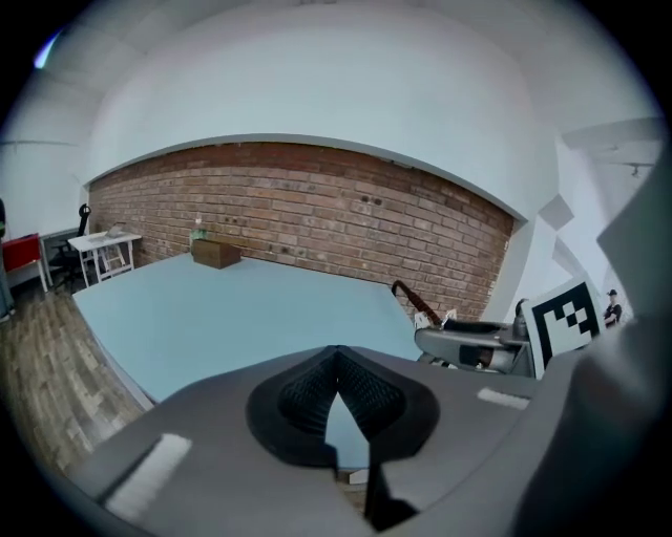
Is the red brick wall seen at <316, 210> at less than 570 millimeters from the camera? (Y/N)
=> N
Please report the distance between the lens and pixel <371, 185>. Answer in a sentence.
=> That's 747 millimeters.
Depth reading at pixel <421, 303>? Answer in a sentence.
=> Pixel <421, 303> sits about 514 millimeters away.
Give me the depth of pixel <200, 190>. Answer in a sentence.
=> I'd say 760 millimeters.
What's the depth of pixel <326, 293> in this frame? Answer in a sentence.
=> The depth is 645 millimeters.
